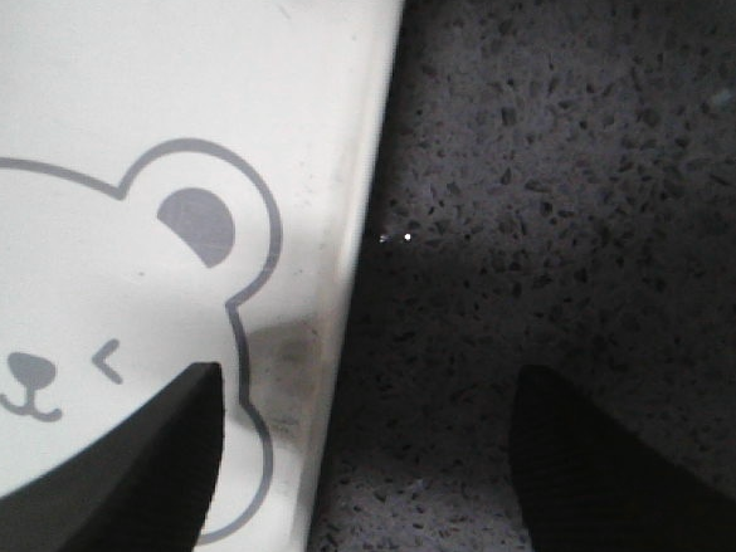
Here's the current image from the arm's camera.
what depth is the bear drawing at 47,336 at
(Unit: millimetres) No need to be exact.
135 millimeters.

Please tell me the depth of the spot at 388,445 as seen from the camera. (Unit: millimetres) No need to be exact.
132 millimeters.

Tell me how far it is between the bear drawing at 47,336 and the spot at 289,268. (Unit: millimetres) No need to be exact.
56 millimeters.

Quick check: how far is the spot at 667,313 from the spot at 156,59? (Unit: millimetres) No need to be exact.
106 millimeters.

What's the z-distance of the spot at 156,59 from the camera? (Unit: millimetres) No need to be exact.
117 millimeters.

